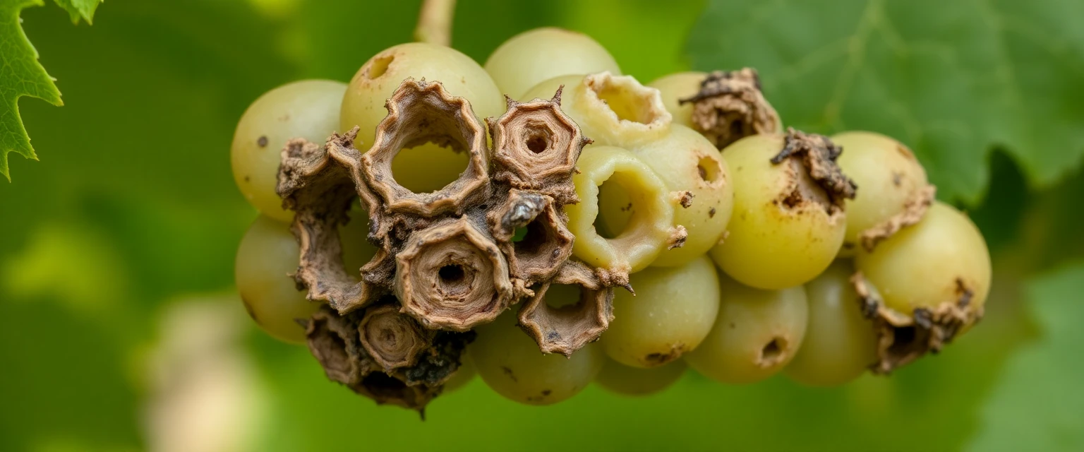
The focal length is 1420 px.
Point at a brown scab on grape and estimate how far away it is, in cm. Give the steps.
Position in the image: (732, 107)
Edge pixels: (679, 101), (778, 115)
Span in pixels = sqrt((778 - 679)^2 + (115 - 101)^2) = 100 px
Actual span ≈ 1.3 cm
Distance = focal length * actual span / span in pixels = 1420 * 1.3 / 100 = 18.5 cm
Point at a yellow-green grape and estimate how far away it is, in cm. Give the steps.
Position in the image: (430, 68)
Edge pixels: (363, 151), (469, 58)
Span in pixels = sqrt((469 - 363)^2 + (151 - 58)^2) = 141 px
Actual span ≈ 1.6 cm
Distance = focal length * actual span / span in pixels = 1420 * 1.6 / 141 = 16.1 cm
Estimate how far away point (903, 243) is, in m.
0.185
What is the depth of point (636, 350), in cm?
17.3
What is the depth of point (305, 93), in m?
0.177
